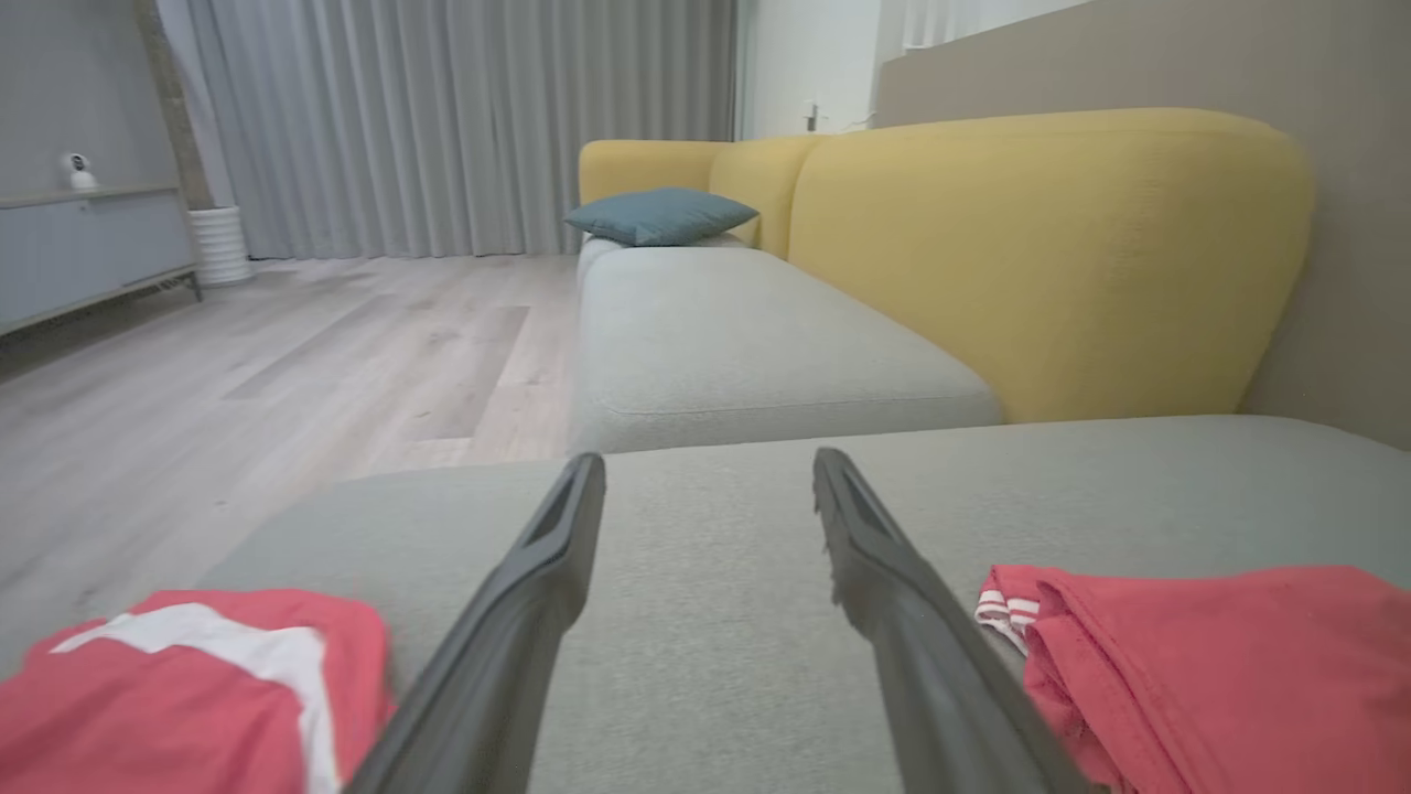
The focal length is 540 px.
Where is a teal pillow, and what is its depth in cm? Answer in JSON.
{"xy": [660, 215], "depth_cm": 164.1}
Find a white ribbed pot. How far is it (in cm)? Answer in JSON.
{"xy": [218, 245], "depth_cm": 251.1}
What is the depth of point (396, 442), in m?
1.220
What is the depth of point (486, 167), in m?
3.294
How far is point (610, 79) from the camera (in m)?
3.226
